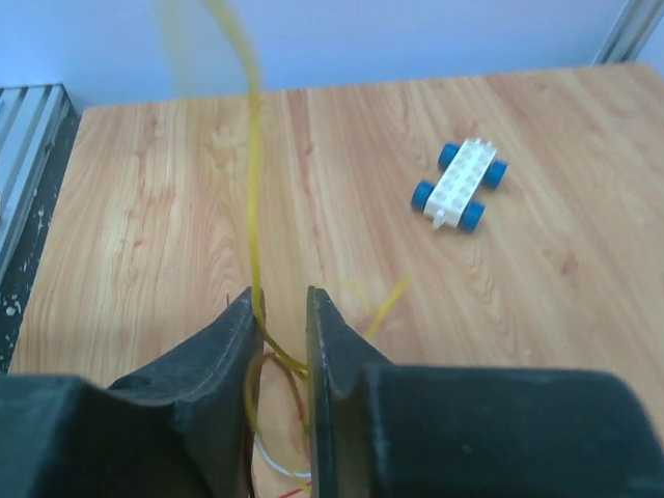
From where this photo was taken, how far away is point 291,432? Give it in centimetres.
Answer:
Approximately 30.5 cm
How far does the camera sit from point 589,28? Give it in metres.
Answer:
Approximately 0.589 m
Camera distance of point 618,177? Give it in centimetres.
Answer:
Approximately 46.6 cm
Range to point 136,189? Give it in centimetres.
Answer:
Approximately 43.4 cm
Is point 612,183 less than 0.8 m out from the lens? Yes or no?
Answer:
Yes
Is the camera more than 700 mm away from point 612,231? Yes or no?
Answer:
No
